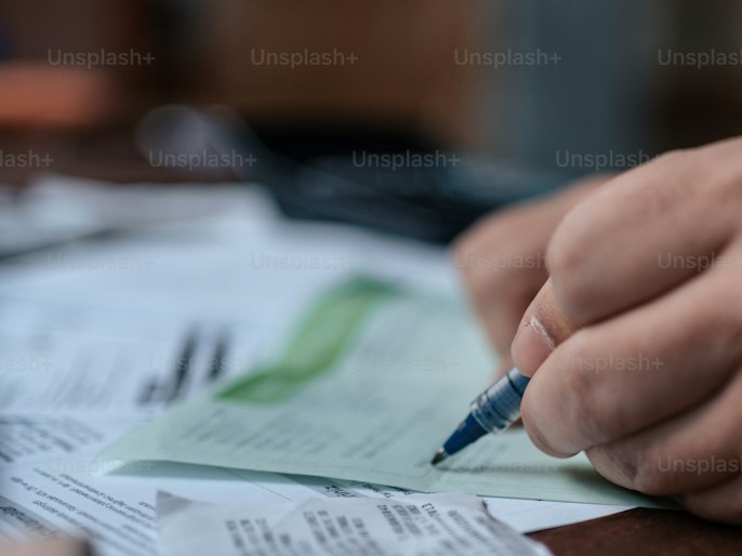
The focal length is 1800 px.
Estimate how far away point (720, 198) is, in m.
0.382
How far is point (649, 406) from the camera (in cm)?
38.9
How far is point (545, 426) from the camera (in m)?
0.404
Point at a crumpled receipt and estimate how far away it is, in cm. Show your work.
Position in the image: (340, 547)
Edge pixels: (166, 552), (546, 547)
Size in the image = sqrt((546 - 166)^2 + (552 - 547)^2) = 380 px
Real size: about 7.9 cm
Distance from the camera = focal length * real size / size in the image = 1800 * 7.9 / 380 = 37.4 cm
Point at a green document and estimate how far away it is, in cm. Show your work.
Position in the image: (369, 409)
Edge pixels: (126, 433), (661, 502)
Size in the image = sqrt((661 - 126)^2 + (502 - 433)^2) = 539 px
Real size: about 14.2 cm
Distance from the camera = focal length * real size / size in the image = 1800 * 14.2 / 539 = 47.4 cm
